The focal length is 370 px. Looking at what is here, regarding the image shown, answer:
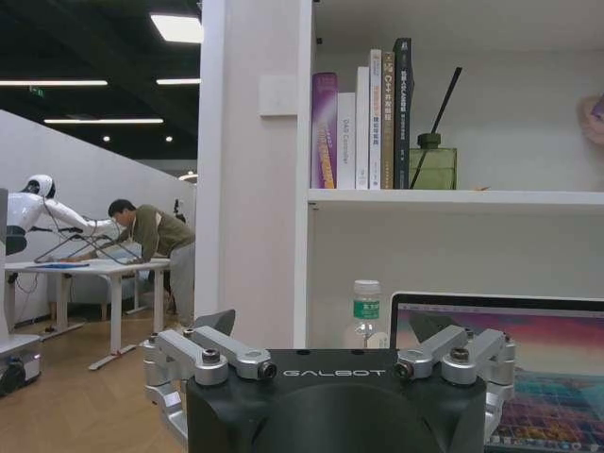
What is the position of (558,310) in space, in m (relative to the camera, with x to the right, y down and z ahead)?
(0.276, 0.086, 0.397)

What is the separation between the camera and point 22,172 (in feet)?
12.401

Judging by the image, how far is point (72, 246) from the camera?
143.07 inches

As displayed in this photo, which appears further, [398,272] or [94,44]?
[94,44]

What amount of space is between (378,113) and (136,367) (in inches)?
111.91

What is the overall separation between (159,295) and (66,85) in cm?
498.2

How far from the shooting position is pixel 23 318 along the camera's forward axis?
380.7cm

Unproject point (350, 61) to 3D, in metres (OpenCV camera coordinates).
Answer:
(0.104, -0.365, 0.796)

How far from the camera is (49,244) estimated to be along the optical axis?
3.747 metres

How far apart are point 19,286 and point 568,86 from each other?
14.345ft

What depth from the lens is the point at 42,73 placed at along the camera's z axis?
607.9cm

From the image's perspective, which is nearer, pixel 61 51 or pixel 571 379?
pixel 571 379

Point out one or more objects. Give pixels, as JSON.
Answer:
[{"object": "green-labelled clear bottle", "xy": [365, 312]}]

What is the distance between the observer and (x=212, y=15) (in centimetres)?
83.0

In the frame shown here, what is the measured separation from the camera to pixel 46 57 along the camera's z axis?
6.057 m

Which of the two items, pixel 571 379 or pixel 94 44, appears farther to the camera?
pixel 94 44

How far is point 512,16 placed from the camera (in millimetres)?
652

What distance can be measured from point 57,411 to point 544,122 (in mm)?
2637
